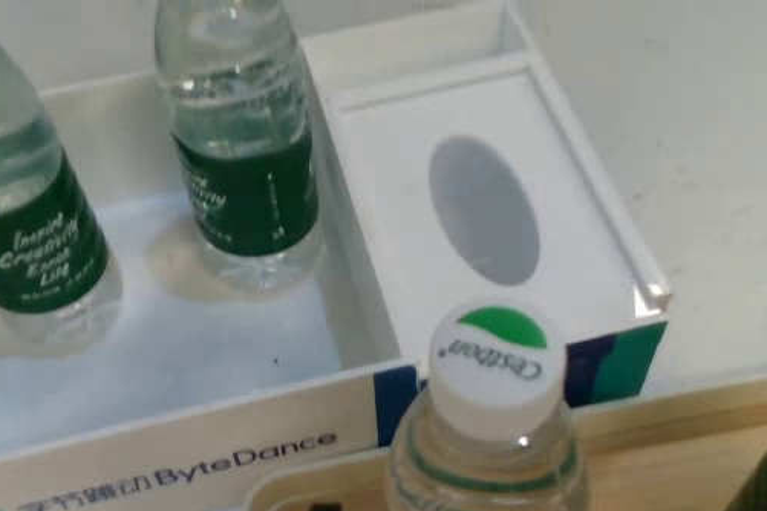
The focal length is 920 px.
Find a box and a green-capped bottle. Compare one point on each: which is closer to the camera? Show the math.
Box: at (29, 452), depth ~ 33.4 cm
Green-capped bottle: at (486, 488), depth ~ 23.6 cm
Depths: 23.6 < 33.4
Answer: green-capped bottle
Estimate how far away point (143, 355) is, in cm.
45.0
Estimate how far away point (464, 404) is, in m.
0.210
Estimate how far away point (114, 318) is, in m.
0.455
